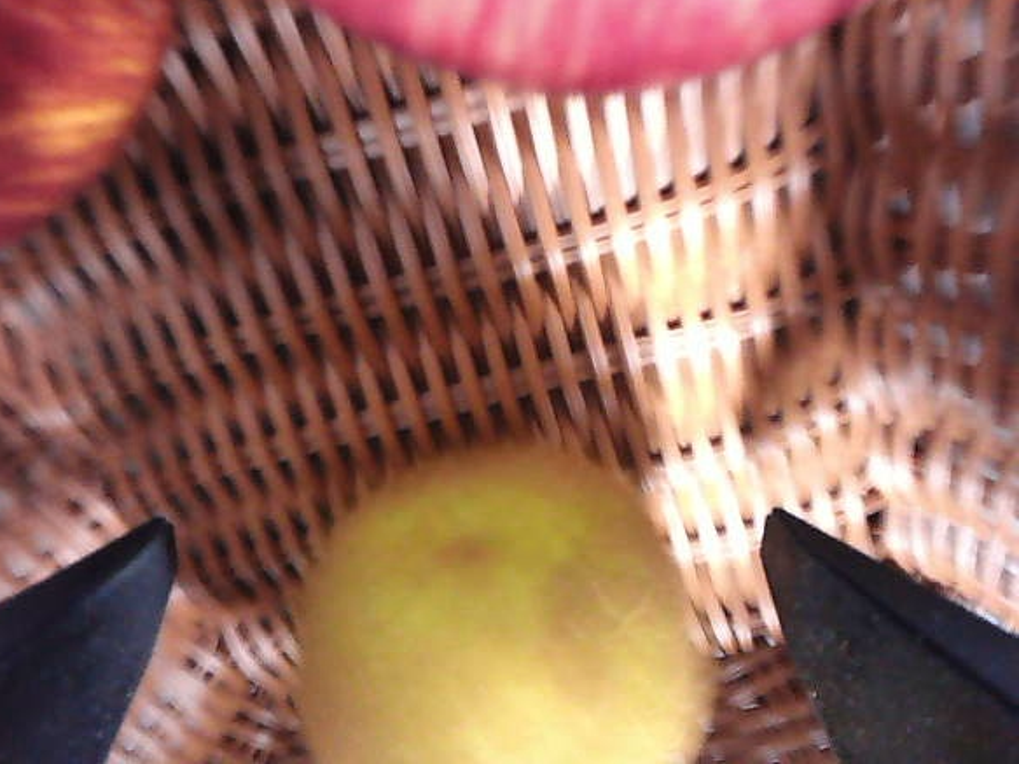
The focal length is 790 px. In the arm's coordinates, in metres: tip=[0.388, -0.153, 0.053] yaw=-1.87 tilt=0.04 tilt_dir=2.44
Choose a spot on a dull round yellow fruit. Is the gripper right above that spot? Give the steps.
Dull round yellow fruit: pixel (504, 626)
Where the gripper would land: (479, 536)
Offset right in the picture ≈ 0.004 m
Offset up in the picture ≈ 0.008 m (measured parallel to the ground, though from here the point appears below the landing spot)
Picture right, in the arm's axes = (cos(yaw), sin(yaw)) = (cos(-1.87), sin(-1.87)) = (-0.295, -0.956)
Picture up, in the arm's axes = (-sin(yaw), cos(yaw)) = (0.956, -0.295)
Move = offset right × picture right + offset up × picture up = 0.004 × (-0.295, -0.956) + 0.008 × (0.956, -0.295) = (0.006, -0.006) m
New position = tip + move = (0.388, -0.153) + (0.006, -0.006) = (0.394, -0.159) m
Distance to move = √(0.006² + (-0.006)²) = 0.008 m
Lined up (within 0.02 m)? 0.008 < 0.02, so yes
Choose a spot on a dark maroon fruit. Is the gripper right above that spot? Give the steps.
Dark maroon fruit: pixel (6, 72)
Where the gripper would land: (479, 536)
Offset right in the picture ≈ -0.040 m
Offset up in the picture ≈ 0.070 m
Picture right, in the arm's axes = (cos(yaw), sin(yaw)) = (cos(-1.87), sin(-1.87)) = (-0.295, -0.956)
Picture up, in the arm's axes = (-sin(yaw), cos(yaw)) = (0.956, -0.295)
Move = offset right × picture right + offset up × picture up = -0.040 × (-0.295, -0.956) + 0.070 × (0.956, -0.295) = (0.079, 0.018) m
New position = tip + move = (0.388, -0.153) + (0.079, 0.018) = (0.467, -0.135) m
Distance to move = √(0.079² + 0.018²) = 0.081 m
Lined up (within 0.02 m)? 0.081 ≥ 0.02, so no
